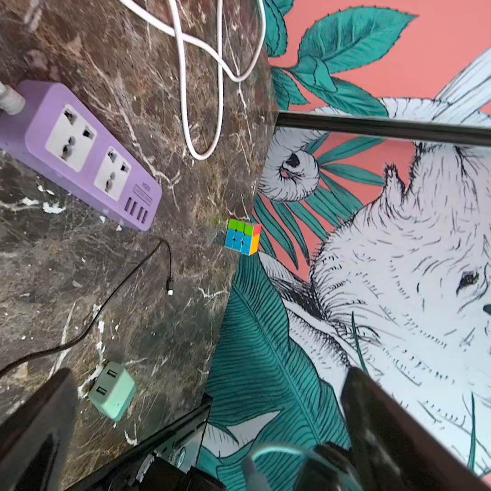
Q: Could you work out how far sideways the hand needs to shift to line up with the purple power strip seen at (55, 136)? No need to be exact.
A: Left by 10 centimetres.
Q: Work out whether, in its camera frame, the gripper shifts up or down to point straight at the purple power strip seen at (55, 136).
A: Up.
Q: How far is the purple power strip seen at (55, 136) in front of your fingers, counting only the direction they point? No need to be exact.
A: 14 centimetres.
